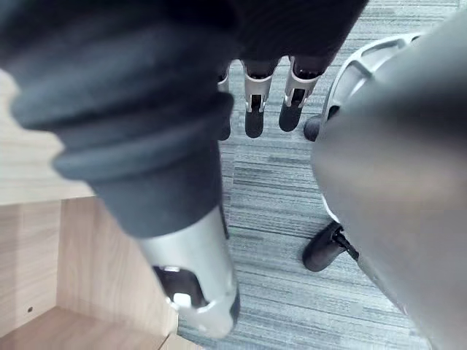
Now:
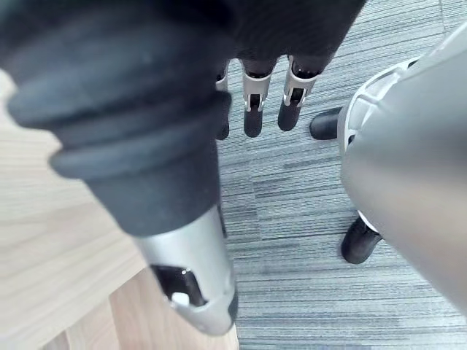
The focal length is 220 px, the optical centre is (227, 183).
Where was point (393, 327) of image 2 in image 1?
[333, 344]
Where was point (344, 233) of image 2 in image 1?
[309, 238]
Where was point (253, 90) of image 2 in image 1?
on the gripper
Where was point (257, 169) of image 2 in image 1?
[242, 155]
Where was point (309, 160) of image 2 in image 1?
[294, 158]
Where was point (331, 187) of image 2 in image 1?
[308, 190]
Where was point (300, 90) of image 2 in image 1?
on the gripper
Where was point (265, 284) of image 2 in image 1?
hidden
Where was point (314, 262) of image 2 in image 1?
[273, 260]
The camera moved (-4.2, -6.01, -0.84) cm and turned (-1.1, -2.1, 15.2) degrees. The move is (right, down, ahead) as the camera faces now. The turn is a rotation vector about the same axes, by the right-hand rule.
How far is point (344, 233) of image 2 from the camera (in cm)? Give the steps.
Same point in image 1: (309, 238)
Lens distortion: small
Corrected for the turn = (309, 238) rotated by (1.1, 2.1, -15.2) degrees = (329, 210)
Parallax in y = 210 - 233 = -23 px
Pixels from centre = 210 - 183 = 27 px
Depth = (focal length · move down - pixels from centre · move ahead) / parallax = (220 · (-6.01) - 27 · (-0.84)) / (-23) = (-1322.2 - (-22.68)) / (-23) = -1299.52 / (-23) = 56.5 cm
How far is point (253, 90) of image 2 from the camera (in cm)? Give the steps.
Same point in image 1: it moves with the camera, so can't triangulate
Depth by eye ≈ 13.1 cm
